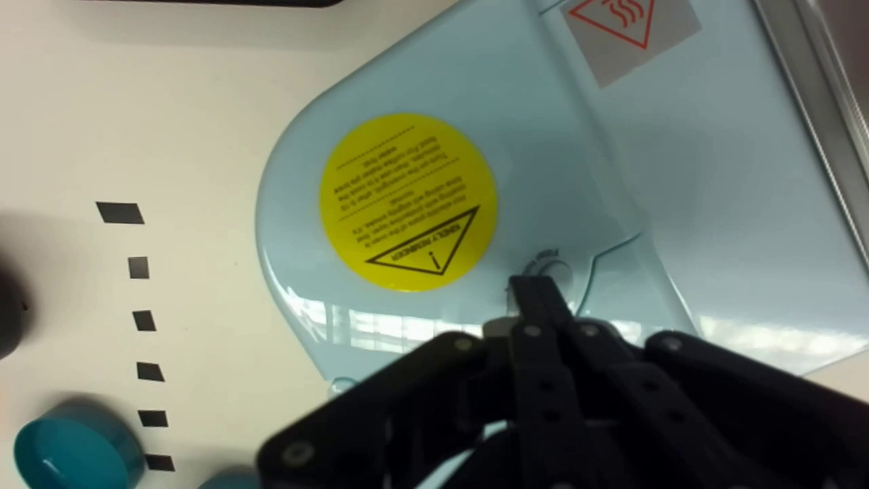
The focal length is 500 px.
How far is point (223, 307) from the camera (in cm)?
43.0
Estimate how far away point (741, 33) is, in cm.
15.8
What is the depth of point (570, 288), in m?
0.184
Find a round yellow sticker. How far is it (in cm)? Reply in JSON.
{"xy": [409, 199], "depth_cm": 18.3}
